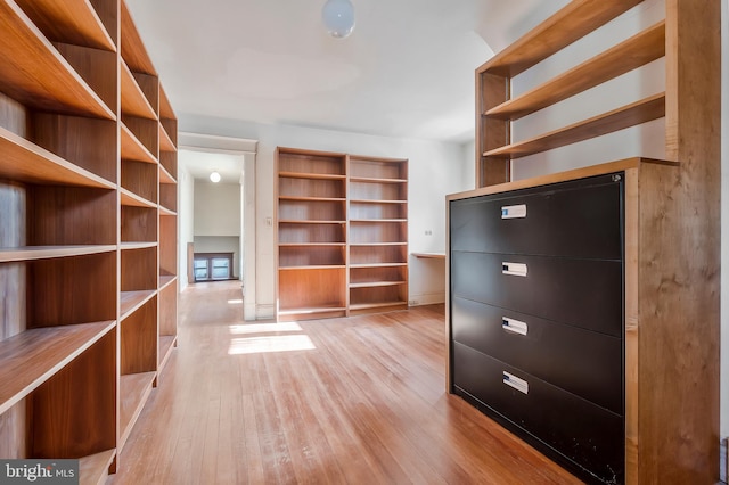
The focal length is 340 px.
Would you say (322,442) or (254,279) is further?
(254,279)

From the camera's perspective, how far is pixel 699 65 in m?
1.28

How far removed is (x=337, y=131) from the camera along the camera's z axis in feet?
14.7

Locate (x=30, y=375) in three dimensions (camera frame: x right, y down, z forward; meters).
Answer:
(-0.87, 0.34, 0.88)

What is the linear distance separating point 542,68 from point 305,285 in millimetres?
3294

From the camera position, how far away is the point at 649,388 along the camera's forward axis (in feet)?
3.75

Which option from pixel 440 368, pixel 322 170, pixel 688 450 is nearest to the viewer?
pixel 688 450

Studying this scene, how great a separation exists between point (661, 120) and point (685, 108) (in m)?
0.29

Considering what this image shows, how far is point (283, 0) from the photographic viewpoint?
2.03 m

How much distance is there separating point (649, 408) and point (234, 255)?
29.0 feet

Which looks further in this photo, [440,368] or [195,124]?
[195,124]

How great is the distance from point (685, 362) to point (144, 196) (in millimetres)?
2816

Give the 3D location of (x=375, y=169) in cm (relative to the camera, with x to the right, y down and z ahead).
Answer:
(15, -100, 465)

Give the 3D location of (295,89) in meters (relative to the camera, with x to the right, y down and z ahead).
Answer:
(-0.65, -1.46, 3.24)

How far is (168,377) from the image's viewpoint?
92.6 inches

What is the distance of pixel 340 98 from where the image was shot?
3469 millimetres

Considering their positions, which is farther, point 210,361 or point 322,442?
point 210,361

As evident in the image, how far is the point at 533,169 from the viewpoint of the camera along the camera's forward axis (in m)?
2.12

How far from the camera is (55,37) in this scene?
1.28 m

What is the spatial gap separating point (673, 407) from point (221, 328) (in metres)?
3.63

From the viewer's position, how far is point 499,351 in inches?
66.5

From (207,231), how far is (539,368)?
8.59 m

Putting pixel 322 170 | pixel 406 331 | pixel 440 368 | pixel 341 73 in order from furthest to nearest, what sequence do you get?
pixel 322 170
pixel 406 331
pixel 341 73
pixel 440 368
